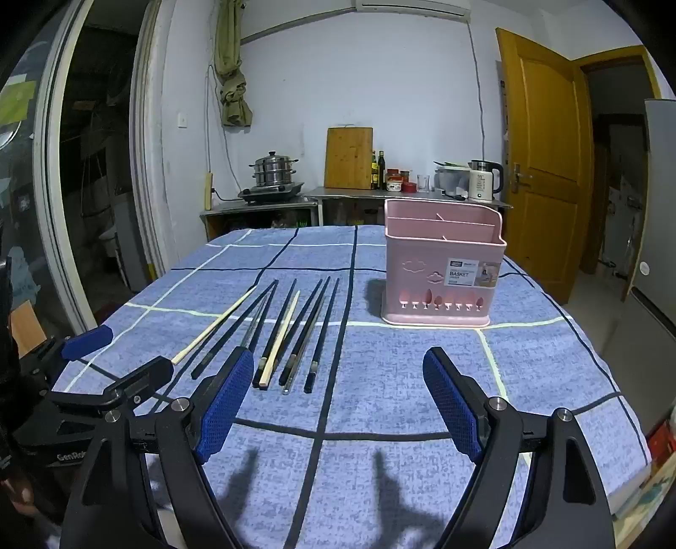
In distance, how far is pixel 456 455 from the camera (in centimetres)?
14.9

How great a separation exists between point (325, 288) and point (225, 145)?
66.61 inches

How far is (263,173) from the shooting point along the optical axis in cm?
143.5

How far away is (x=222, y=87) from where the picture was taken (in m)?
1.326

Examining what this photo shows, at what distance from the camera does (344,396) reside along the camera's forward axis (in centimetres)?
21.6

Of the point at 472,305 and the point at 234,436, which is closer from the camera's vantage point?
the point at 234,436

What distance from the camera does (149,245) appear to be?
1197 mm

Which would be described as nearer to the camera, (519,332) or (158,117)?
(519,332)

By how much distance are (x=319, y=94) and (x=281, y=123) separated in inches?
13.79

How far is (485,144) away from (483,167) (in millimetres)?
522

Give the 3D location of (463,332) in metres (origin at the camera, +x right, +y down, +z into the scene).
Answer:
(0.154, 0.058, 0.284)

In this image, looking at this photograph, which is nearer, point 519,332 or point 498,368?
point 498,368

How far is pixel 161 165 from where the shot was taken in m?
1.033

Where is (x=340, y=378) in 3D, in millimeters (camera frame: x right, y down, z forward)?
(4, 89, 237)

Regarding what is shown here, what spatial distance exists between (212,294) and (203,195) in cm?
129.6

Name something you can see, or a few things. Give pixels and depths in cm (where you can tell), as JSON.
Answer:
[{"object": "cutting board", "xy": [348, 158], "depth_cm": 158.7}, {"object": "upright pink utensil basket", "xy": [442, 270], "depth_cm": 27.6}, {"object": "steamer pot", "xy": [272, 169], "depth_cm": 142.1}, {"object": "kettle", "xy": [483, 180], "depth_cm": 115.8}, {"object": "wooden door", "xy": [545, 148]}, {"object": "steel counter", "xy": [380, 194]}]

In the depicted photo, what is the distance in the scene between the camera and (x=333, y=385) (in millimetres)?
229

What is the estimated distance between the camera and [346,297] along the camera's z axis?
37.5 centimetres
